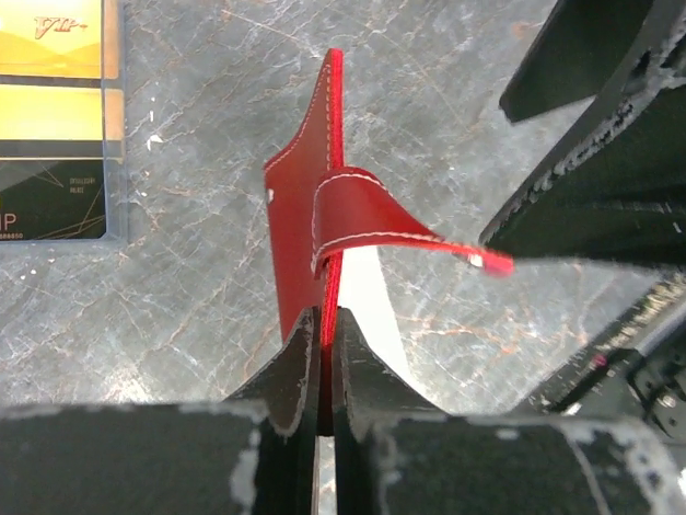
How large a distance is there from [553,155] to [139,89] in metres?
0.315

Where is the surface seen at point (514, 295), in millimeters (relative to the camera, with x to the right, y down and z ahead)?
(145, 32, 404)

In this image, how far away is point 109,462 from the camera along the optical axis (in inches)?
1.21

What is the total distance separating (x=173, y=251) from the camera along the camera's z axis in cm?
34.1

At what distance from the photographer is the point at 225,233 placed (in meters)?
0.351

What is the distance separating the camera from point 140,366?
1.073 feet

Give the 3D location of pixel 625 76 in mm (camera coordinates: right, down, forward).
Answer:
(65, -42, 110)

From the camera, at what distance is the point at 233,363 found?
1.124ft

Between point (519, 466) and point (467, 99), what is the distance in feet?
1.383

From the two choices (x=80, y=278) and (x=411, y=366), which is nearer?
(x=80, y=278)

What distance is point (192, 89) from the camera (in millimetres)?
356

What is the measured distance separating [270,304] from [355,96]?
0.180 m

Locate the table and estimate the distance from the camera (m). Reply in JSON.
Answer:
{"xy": [137, 324], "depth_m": 0.330}

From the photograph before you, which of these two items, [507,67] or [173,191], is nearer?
[173,191]

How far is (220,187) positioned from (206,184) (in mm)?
11

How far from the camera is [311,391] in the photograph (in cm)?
8.5

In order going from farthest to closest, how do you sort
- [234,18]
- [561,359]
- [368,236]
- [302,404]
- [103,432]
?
[561,359], [234,18], [368,236], [302,404], [103,432]

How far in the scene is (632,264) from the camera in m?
0.140
